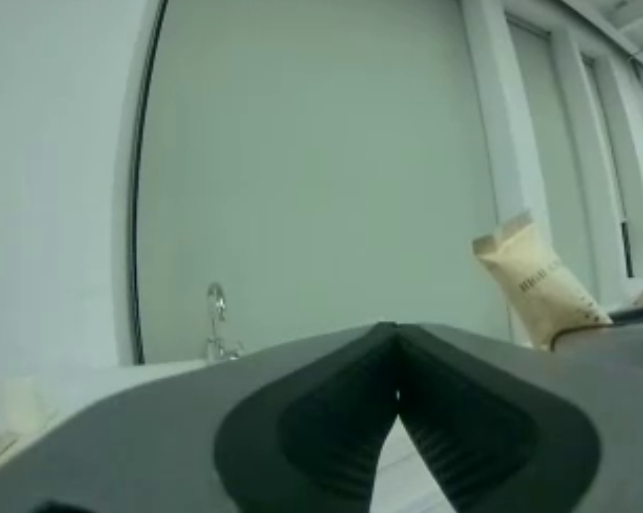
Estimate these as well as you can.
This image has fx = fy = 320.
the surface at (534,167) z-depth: 125 centimetres.
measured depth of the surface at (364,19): 112 centimetres.
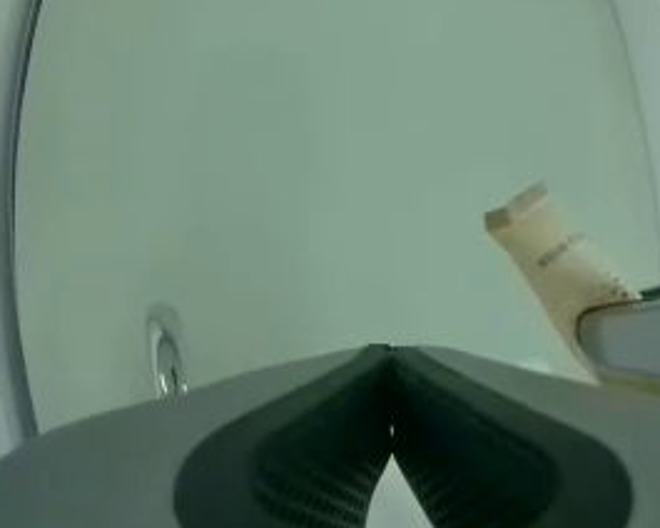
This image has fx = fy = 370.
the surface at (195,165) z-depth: 50 centimetres.
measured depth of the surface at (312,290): 56 centimetres.
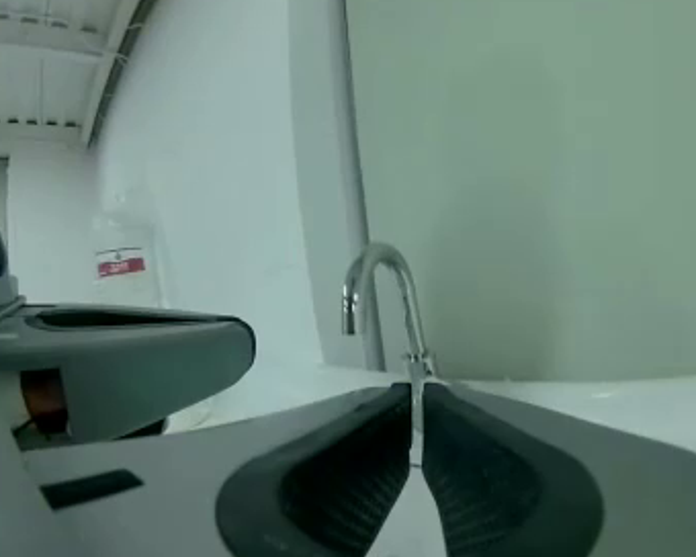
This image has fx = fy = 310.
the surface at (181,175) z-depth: 96 centimetres.
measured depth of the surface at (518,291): 47 centimetres.
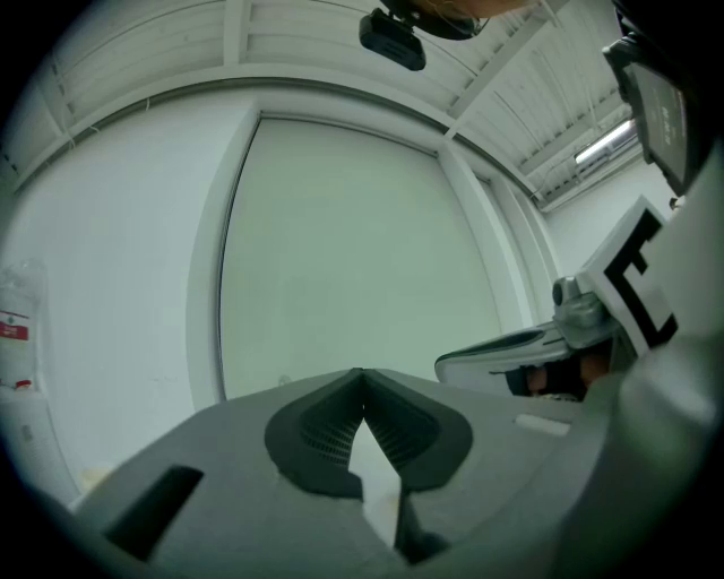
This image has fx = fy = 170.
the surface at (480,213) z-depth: 105 centimetres.
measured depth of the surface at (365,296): 66 centimetres.
